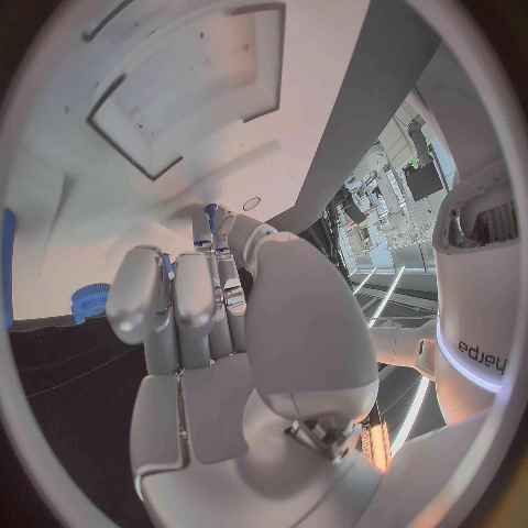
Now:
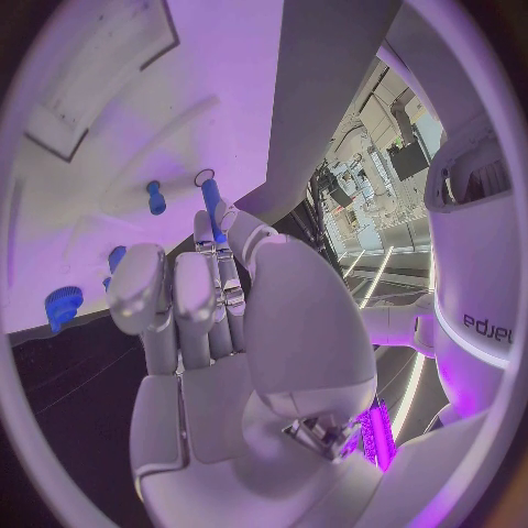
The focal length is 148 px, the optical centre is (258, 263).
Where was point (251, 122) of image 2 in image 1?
[297, 162]
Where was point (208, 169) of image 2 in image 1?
[256, 198]
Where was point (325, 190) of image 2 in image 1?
[339, 205]
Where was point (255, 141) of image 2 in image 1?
[296, 176]
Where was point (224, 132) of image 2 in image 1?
[276, 170]
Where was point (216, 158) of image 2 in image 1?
[264, 190]
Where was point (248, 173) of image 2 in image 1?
[283, 199]
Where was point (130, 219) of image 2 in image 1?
[181, 233]
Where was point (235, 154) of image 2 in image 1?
[279, 186]
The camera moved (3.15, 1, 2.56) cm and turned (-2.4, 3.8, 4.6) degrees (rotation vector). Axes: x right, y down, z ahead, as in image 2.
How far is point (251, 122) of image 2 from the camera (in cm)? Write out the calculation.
Match in image 1: (297, 162)
Lens distortion: too large to triangulate
Depth by eye ≈ 11.3 cm
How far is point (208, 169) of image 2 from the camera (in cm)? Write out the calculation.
Match in image 1: (256, 198)
Lens distortion: too large to triangulate
Depth by eye ≈ 13.3 cm
